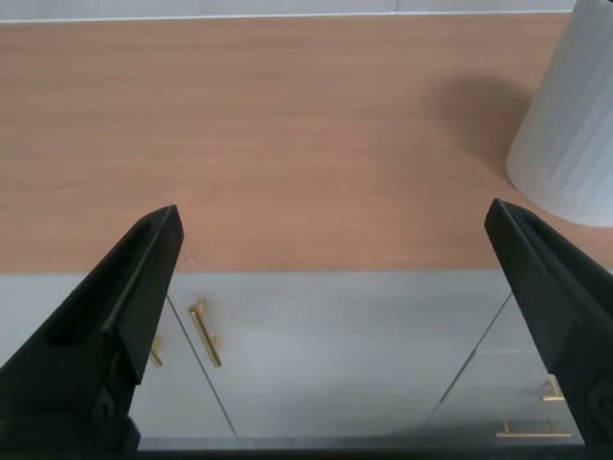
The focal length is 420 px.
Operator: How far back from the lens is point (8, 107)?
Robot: I'd estimate 639mm.
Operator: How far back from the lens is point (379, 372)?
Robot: I'd estimate 637mm.
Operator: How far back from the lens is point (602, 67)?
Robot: I'd estimate 359mm.
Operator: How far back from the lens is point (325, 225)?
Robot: I'd estimate 454mm.
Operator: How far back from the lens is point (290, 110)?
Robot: I'd estimate 608mm.
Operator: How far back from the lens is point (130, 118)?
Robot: I'd estimate 609mm.
